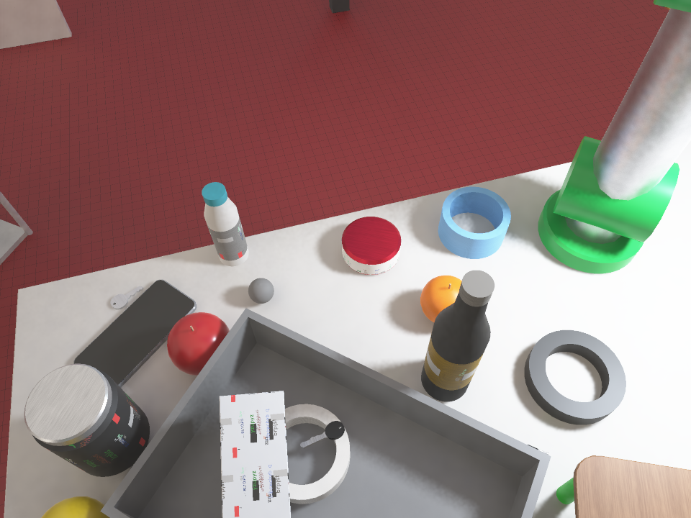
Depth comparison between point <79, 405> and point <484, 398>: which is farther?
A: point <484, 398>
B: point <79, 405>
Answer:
A: point <484, 398>
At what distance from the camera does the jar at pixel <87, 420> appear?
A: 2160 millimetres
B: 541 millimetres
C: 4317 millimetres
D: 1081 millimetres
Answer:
B: 541 millimetres
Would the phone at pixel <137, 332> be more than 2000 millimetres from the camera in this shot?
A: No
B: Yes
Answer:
A: No
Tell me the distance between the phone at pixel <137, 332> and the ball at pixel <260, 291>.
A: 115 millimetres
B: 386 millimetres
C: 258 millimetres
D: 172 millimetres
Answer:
D: 172 millimetres
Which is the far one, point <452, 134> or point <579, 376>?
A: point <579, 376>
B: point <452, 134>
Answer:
B: point <452, 134>
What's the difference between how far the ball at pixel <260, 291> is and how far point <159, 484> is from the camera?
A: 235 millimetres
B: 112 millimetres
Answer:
B: 112 millimetres
